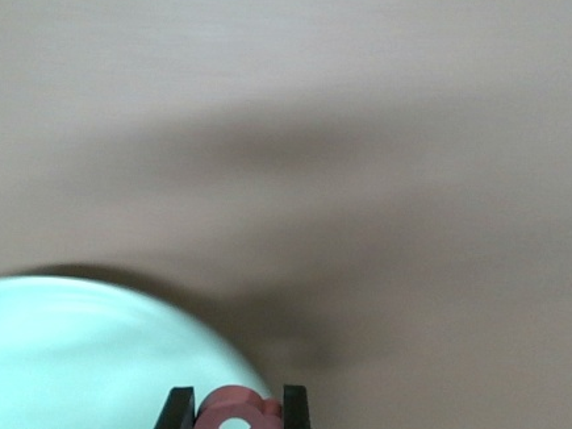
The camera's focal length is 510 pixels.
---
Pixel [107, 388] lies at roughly 0.246 meters from the camera.
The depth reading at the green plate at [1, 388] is 0.243 meters.
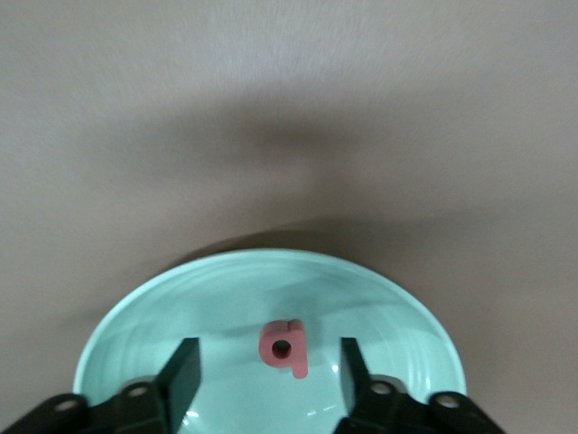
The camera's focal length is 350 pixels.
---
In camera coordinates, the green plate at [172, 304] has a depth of 0.172 meters.
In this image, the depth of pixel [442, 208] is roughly 0.170 meters.
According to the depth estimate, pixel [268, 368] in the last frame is 0.193 meters from the camera.
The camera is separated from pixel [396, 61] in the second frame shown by 0.147 meters.
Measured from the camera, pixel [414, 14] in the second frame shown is 0.141 meters away.
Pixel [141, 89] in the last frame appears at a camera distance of 0.148 meters.
